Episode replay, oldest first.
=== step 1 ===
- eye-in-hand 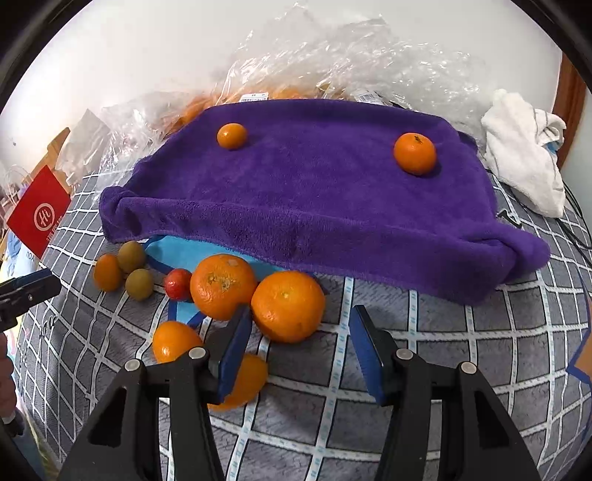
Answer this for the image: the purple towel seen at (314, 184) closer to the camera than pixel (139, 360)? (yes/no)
No
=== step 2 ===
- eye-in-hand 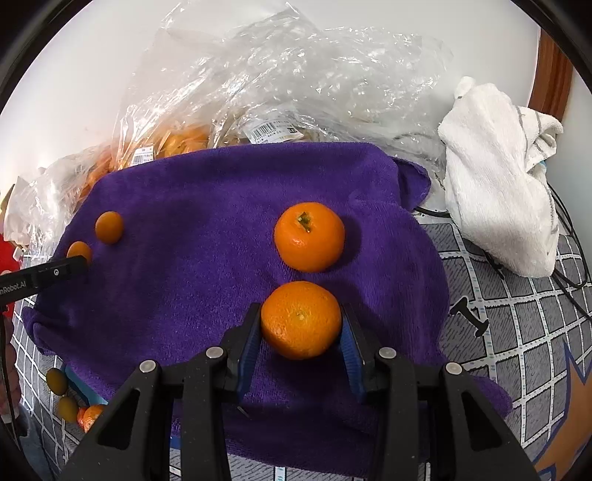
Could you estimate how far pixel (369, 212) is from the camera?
13.7 cm
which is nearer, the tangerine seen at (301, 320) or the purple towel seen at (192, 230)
The tangerine
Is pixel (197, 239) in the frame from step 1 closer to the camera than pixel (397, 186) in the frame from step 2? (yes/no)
No
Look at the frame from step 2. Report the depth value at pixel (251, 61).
19.8 cm
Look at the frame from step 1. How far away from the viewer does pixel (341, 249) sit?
13.0 cm
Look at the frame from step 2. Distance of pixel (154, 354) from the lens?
11.8 cm
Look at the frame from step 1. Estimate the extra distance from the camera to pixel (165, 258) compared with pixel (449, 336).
5.6 cm
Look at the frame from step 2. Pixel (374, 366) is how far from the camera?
7.0 cm
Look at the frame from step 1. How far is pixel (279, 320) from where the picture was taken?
10.6 cm
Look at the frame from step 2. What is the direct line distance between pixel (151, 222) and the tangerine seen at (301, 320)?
17.7 cm
